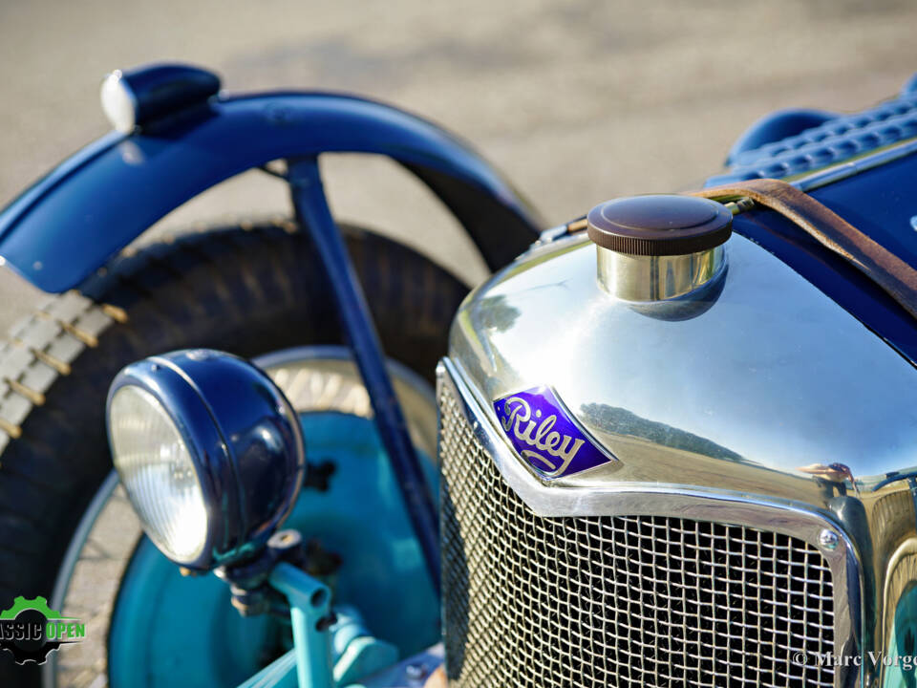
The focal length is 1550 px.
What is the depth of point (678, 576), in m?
0.901
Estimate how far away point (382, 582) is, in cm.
137.9
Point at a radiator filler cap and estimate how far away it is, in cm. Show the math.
Position in the image: (658, 246)
Edges: (597, 251), (729, 236)
Size in the image = √((729 − 597)² + (251 − 236)²) = 133 px
True size ≈ 7.9 cm
Distance from the camera = focal length × true size / size in the image = 1550 × 7.9 / 133 = 92.1 cm
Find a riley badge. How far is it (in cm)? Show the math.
Position in the image: (546, 434)
Edges: (502, 397), (593, 467)
Size in the image = √((593 − 502)² + (467 − 397)²) = 115 px
True size ≈ 6.9 cm
Distance from the camera = focal length × true size / size in the image = 1550 × 6.9 / 115 = 93.0 cm
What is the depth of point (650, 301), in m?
0.932
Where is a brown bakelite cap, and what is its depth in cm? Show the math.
Position in the image: (660, 225)
Edges: (589, 226), (731, 225)
Size in the image = √((731 − 589)² + (226 − 225)²) = 142 px
True size ≈ 8.4 cm
Distance from the camera = focal length × true size / size in the image = 1550 × 8.4 / 142 = 91.7 cm
